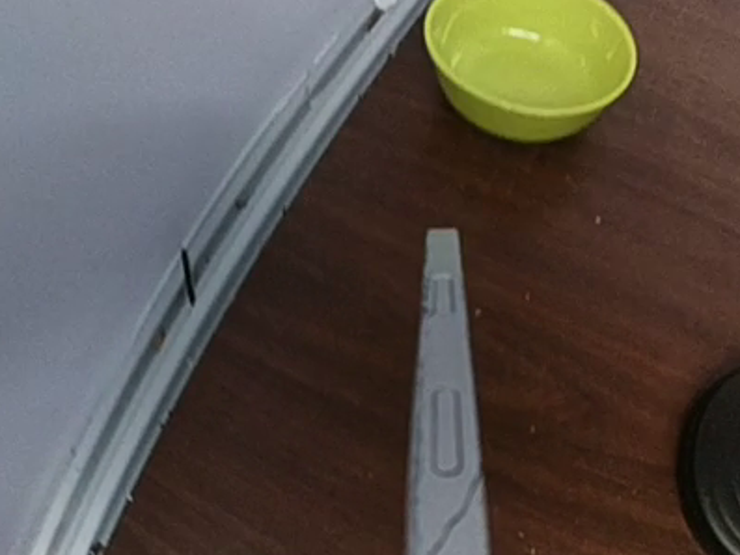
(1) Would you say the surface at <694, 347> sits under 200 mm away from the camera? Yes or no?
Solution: No
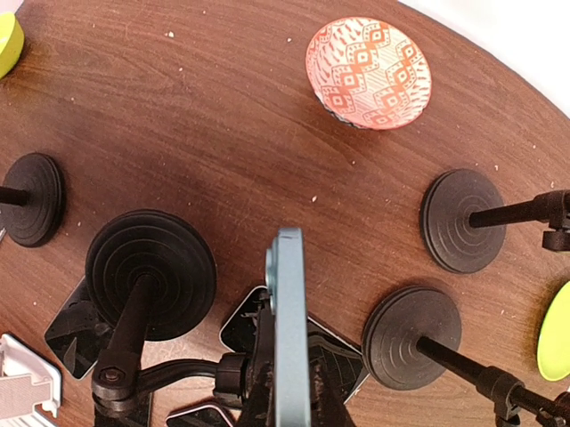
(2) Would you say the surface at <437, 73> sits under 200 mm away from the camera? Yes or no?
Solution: No
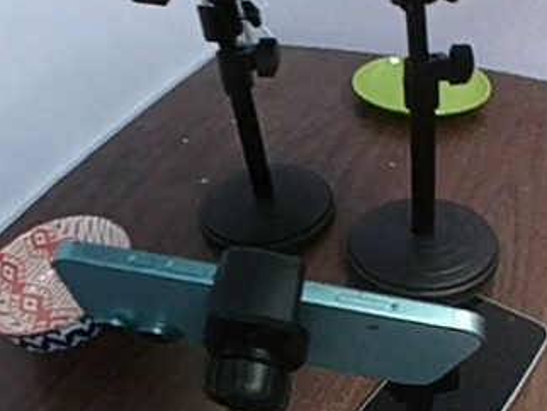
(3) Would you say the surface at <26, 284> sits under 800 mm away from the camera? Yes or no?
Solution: Yes
